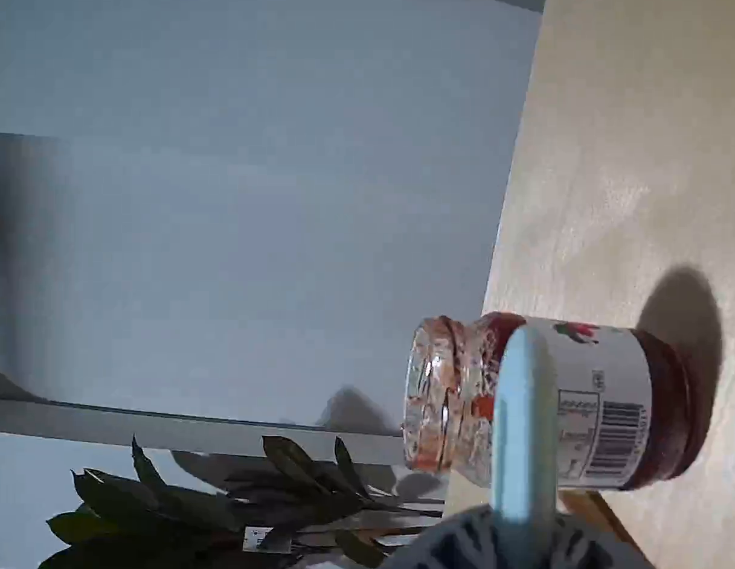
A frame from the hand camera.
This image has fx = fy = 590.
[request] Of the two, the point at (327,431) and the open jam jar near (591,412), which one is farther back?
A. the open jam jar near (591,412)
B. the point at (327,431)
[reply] B.
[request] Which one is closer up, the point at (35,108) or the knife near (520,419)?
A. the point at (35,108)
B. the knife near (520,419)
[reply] B.
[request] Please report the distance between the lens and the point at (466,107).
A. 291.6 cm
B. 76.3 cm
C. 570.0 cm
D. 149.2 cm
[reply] D.
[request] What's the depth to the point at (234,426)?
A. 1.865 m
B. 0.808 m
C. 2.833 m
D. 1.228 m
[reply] A.
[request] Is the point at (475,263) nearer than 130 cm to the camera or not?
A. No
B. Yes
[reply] A.
